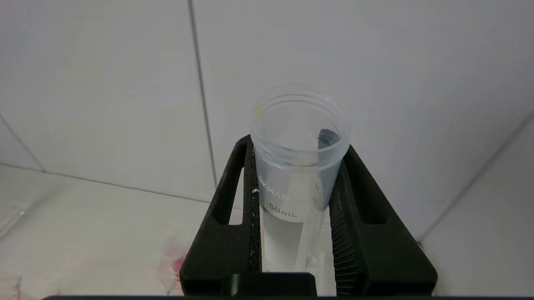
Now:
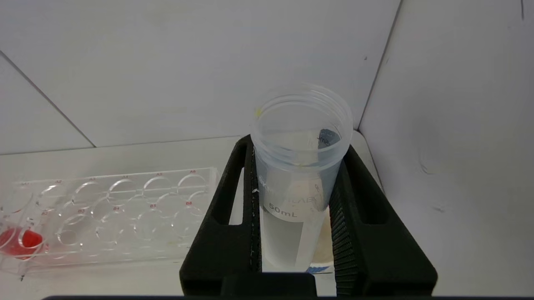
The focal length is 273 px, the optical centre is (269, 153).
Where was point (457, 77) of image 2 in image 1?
[512, 251]
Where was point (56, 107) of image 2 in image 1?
[214, 177]
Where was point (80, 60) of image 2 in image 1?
hidden
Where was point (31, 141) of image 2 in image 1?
[180, 190]
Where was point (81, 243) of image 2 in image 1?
hidden
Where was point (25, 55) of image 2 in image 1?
[222, 150]
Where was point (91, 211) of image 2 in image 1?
hidden
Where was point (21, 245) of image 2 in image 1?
hidden
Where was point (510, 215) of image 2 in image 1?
out of view
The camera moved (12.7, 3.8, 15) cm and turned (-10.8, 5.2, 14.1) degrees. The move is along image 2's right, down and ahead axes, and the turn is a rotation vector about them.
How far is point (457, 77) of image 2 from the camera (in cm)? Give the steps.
In image 1: (512, 251)
Lens distortion: small
Without the rotation = (512, 251) rotated by (10.8, -5.2, -14.1) degrees = (474, 139)
Shift in y = 139 - 77 = 62 px
Pixels from centre = 139 - 153 = -14 px
Depth = (focal length * move down - pixels from centre * move ahead) / shift = (273 * 3.8 - (-14) * 15) / 62 = (1037.4 - (-210)) / 62 = 1247.4 / 62 = 20.1 cm
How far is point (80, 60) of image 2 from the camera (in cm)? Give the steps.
In image 1: hidden, so can't triangulate
Depth ≈ 28.6 cm
